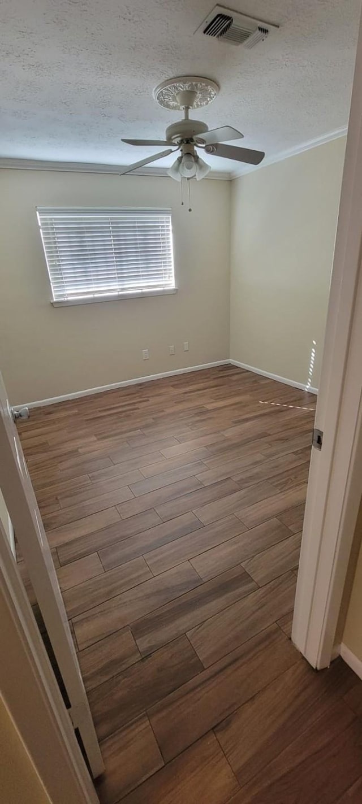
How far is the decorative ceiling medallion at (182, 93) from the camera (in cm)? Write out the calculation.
Edges: (153, 95), (220, 89)
Actual size ≈ 40.1 cm
Size in the image = sqrt((220 - 153)^2 + (95 - 89)^2) = 67 px
Focal length ≈ 330 px
Distance from the camera = focal length * actual size / size in the image = 330 * 40.1 / 67 = 197.5 cm
